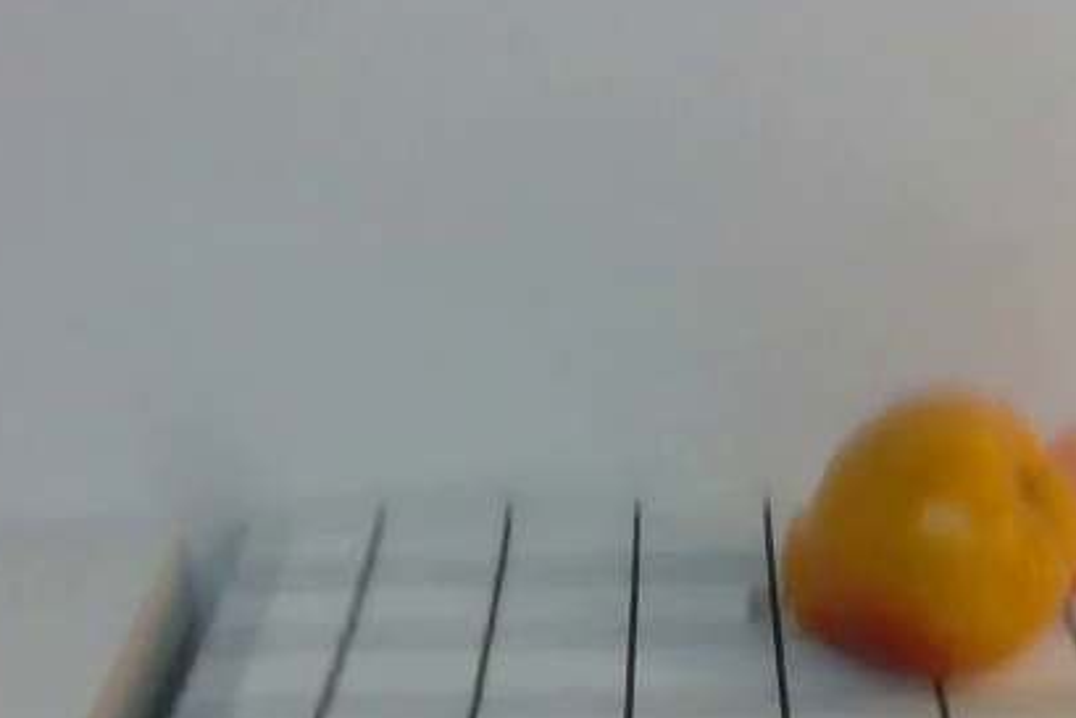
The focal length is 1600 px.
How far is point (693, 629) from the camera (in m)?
0.53
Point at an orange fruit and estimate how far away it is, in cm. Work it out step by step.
Pixel: (935, 548)
Edges: (868, 658), (1021, 418)
Size in the image = sqrt((1021 - 868)^2 + (658 - 418)^2) = 285 px
True size ≈ 8.6 cm
Depth = focal length * true size / size in the image = 1600 * 8.6 / 285 = 48.3 cm
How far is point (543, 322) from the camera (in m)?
0.57
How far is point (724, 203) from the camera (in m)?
0.55
